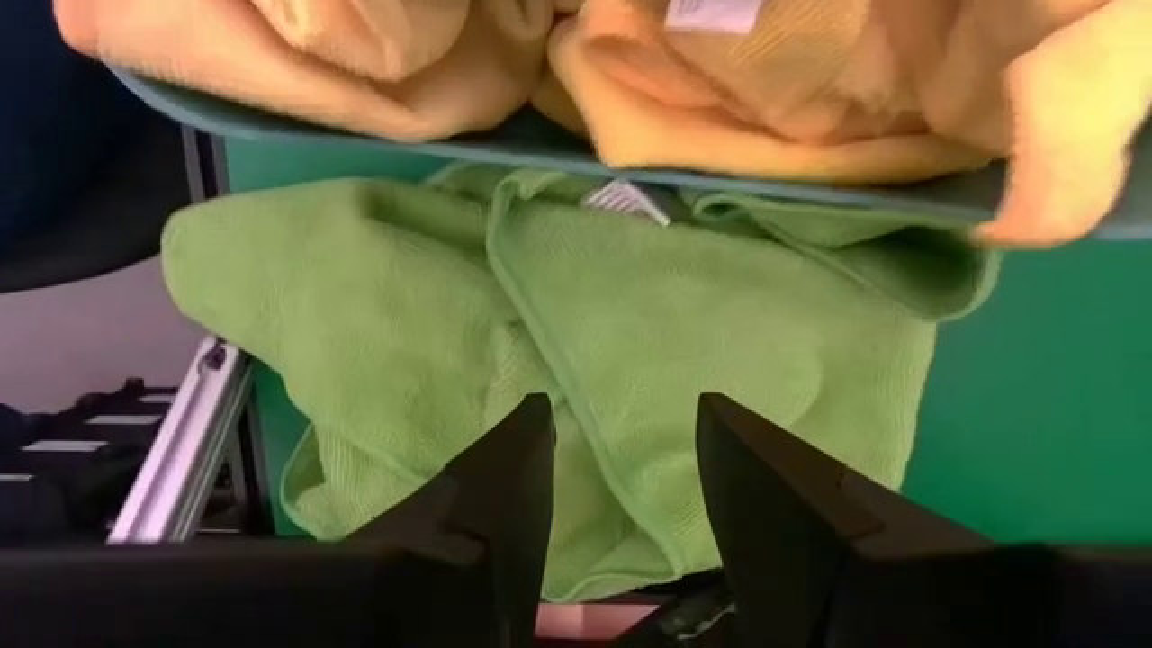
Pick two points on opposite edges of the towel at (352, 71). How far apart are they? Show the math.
Physical size ≈ 9.6 cm
Edge pixels: (135, 71), (540, 71)
Size in the image = 540 − 135 = 405 px
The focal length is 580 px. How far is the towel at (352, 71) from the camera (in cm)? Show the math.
Depth = focal length × physical size ÷ size in the image = 580 × 9.6 ÷ 405 = 13.7 cm
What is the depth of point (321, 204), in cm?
22.7
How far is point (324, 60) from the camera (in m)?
0.136
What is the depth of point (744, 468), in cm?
8.6
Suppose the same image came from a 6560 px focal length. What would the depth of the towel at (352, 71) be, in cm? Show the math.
Depth = focal length × physical size ÷ size in the image = 6560 × 9.6 ÷ 405 = 155.5 cm
